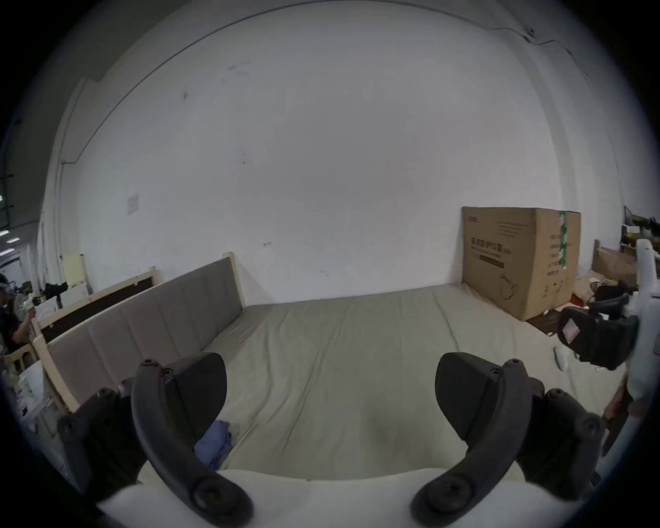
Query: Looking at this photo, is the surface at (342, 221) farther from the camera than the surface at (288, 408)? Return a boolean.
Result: True
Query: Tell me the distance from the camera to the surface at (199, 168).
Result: I'd estimate 40.7 inches.
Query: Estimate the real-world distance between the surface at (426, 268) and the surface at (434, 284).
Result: They're about 5.0 inches apart.
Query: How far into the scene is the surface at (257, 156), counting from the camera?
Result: Maybe 40.2 inches.
